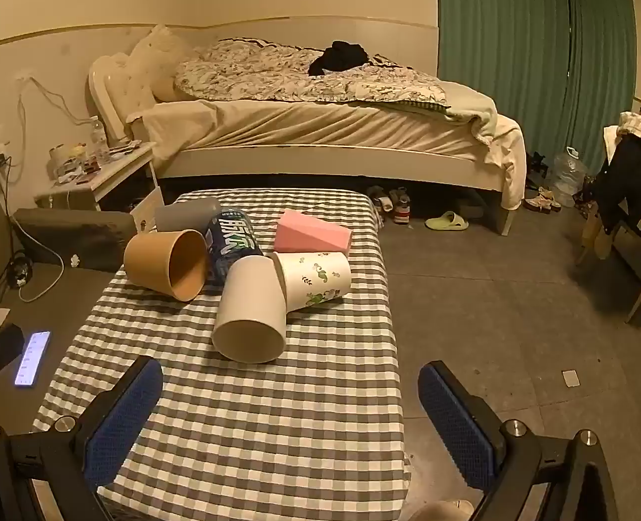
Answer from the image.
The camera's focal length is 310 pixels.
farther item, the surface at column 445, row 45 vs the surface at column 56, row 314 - the surface at column 445, row 45
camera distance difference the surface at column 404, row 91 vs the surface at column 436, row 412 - 104.1 centimetres
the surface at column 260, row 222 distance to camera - 51.2 centimetres
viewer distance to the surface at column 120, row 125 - 120.0 centimetres
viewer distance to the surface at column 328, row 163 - 129.7 centimetres
